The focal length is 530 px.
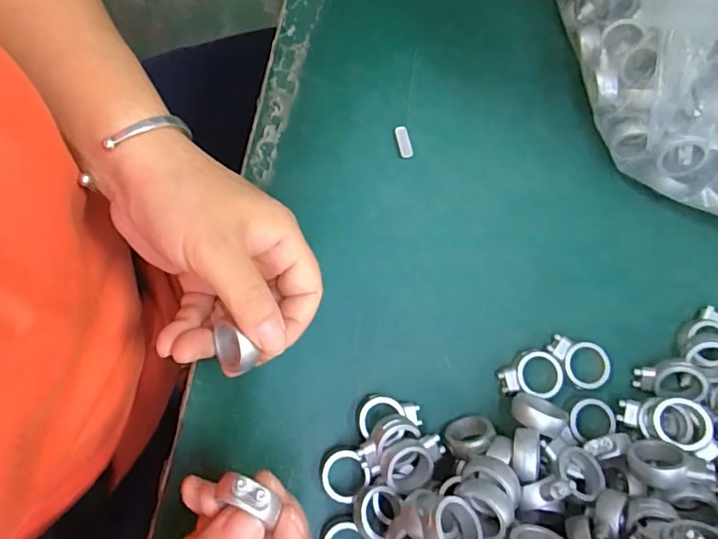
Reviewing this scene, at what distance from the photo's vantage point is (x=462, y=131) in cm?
33.1

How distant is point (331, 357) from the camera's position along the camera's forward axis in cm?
30.7

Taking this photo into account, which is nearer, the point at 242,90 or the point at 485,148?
the point at 485,148

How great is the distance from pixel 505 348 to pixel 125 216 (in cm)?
21.9

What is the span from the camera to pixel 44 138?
20.5 centimetres

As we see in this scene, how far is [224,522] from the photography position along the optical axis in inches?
8.15

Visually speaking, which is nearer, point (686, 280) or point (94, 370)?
point (94, 370)

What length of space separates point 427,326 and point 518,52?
18.6cm

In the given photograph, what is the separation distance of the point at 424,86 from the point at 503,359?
0.564ft

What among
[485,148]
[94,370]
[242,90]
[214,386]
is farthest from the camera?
[242,90]

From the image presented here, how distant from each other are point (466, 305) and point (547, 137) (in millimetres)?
117

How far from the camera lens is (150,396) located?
15.38 inches

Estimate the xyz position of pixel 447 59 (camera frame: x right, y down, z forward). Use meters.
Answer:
(0.056, -0.134, 0.336)

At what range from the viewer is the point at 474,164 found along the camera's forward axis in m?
0.329

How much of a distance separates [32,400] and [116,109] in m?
0.130

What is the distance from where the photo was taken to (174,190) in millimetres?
219

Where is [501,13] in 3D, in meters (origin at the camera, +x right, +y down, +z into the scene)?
(0.091, -0.166, 0.342)

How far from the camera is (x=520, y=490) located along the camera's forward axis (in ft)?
0.858

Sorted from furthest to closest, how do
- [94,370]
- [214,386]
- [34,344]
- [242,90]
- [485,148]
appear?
[242,90]
[485,148]
[214,386]
[94,370]
[34,344]

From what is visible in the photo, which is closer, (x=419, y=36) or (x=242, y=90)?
(x=419, y=36)

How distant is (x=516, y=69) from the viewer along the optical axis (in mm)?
342

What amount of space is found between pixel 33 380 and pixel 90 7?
0.576ft

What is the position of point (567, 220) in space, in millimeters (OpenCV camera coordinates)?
(125, -31, 332)
